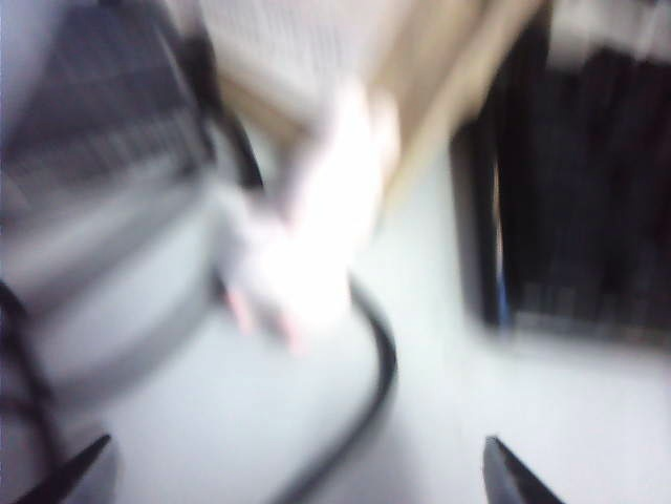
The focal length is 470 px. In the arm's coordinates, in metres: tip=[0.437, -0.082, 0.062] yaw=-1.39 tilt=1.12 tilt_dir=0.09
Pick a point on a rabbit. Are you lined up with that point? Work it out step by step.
Rabbit: pixel (315, 243)
Spot straight below the gripper: (284, 468)
Offset right in the image ≈ 0.001 m
Offset up in the image ≈ 0.055 m
Image right, in the arm's axes = (cos(yaw), sin(yaw)) = (cos(-1.39), sin(-1.39)) = (0.180, -0.984)
Image up, in the arm's axes = (-sin(yaw), cos(yaw)) = (0.984, 0.180)
Move = offset right * image right + offset up * image up = 0.001 * (0.180, -0.984) + 0.055 * (0.984, 0.180) = (0.054, 0.009) m
Goal = tip + move = (0.437, -0.082) + (0.054, 0.009) = (0.491, -0.073) m
Length of the move = sqrt(0.054^2 + 0.009^2) = 0.055 m
Lined up (within 0.02 m)? 0.055 >= 0.02, so no
